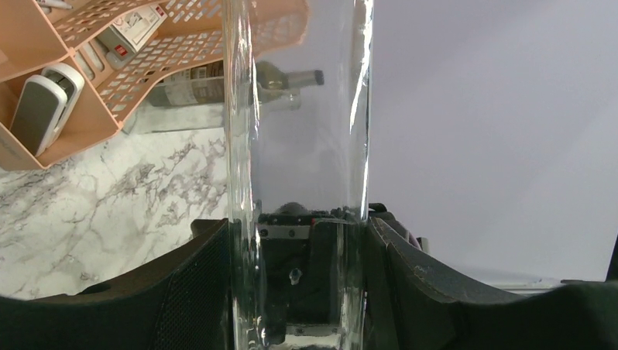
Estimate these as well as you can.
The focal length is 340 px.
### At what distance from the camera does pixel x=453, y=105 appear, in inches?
30.1 inches

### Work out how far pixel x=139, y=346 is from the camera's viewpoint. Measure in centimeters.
6.2 centimeters

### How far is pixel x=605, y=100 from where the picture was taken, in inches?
27.6 inches

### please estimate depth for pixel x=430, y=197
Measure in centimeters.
84.3 centimeters

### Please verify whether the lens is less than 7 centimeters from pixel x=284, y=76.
No

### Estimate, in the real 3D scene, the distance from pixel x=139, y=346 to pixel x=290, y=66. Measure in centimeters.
9.1 centimeters

